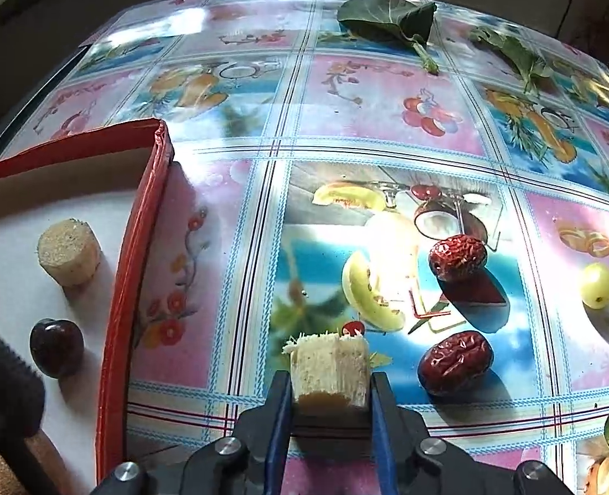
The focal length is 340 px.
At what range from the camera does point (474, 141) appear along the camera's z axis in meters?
0.206

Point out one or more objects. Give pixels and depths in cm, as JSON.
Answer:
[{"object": "green grape", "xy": [598, 286], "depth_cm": 12.7}, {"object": "plum", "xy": [56, 348], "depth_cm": 11.0}, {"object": "red tray", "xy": [128, 264], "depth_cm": 12.0}, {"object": "leaves", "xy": [387, 19], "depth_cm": 31.6}, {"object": "pale cane chunk", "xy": [329, 371], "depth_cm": 10.4}, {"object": "tablecloth", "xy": [390, 102], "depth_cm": 22.7}]

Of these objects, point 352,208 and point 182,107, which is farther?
point 182,107

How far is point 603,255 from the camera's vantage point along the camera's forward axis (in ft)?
0.519

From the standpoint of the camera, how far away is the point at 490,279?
0.487 ft

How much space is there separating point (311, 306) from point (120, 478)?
101 millimetres

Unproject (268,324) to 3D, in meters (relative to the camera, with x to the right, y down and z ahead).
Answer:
(-0.015, 0.032, 0.138)

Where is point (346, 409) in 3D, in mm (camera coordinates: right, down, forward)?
(13, 53, 102)

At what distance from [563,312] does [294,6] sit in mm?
419

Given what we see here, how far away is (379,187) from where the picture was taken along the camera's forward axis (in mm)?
179

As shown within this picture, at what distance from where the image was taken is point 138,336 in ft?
0.443

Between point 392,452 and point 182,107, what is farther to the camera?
point 182,107

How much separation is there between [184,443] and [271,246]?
9.5cm

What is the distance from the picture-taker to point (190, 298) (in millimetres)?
145

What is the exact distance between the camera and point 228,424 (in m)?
0.115

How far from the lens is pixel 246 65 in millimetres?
263

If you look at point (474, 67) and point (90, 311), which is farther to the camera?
point (474, 67)

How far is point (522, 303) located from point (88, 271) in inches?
8.43
